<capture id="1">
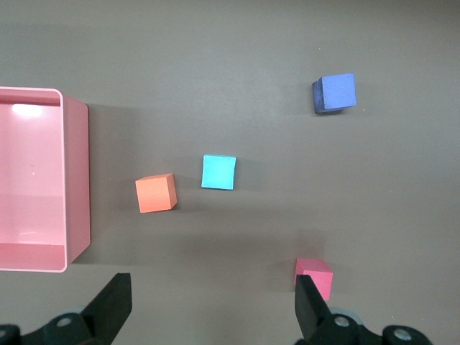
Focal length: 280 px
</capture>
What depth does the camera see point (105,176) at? Approximately 57.8 cm.
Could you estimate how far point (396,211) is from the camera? Approximately 58.7 cm.
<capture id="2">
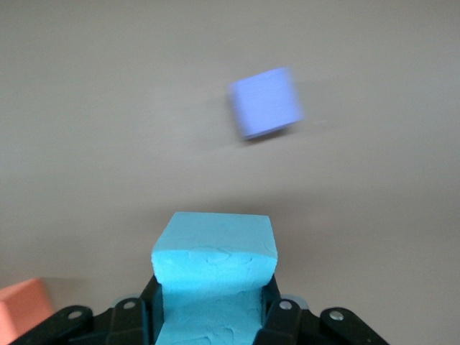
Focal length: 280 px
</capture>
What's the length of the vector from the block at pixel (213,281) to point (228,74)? Approximately 27.4 cm.
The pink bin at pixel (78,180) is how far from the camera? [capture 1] Approximately 52.6 cm.
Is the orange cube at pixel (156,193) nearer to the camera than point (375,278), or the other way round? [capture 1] The orange cube at pixel (156,193).
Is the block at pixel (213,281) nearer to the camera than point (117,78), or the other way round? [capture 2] The block at pixel (213,281).
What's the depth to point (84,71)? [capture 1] Approximately 55.4 cm.
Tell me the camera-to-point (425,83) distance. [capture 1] Approximately 55.7 cm.
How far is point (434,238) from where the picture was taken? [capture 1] Approximately 59.4 cm.
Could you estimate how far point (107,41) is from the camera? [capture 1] Approximately 54.7 cm.
